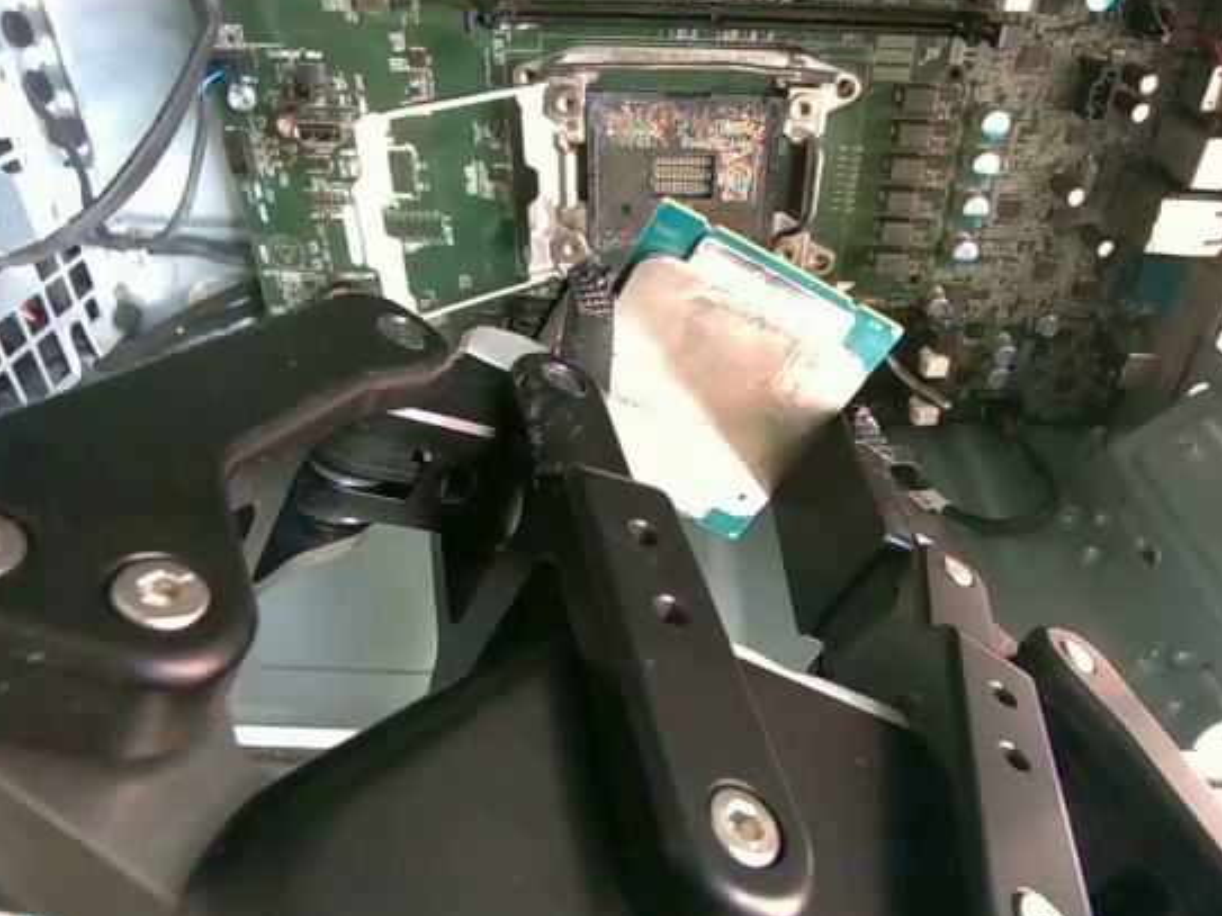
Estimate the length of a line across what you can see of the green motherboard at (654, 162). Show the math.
Real size ≈ 28.1 cm
Edge pixels: (230, 162), (1139, 162)
Apparent size = 1139 - 230 = 909 px
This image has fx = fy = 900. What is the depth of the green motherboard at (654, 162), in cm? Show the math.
Distance = focal length * real size / apparent size = 900 * 28.1 / 909 = 27.8 cm
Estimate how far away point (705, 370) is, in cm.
14.4
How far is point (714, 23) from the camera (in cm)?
25.3
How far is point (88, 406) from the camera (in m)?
0.072
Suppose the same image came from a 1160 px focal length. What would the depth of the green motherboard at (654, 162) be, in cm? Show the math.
Distance = focal length * real size / apparent size = 1160 * 28.1 / 909 = 35.9 cm
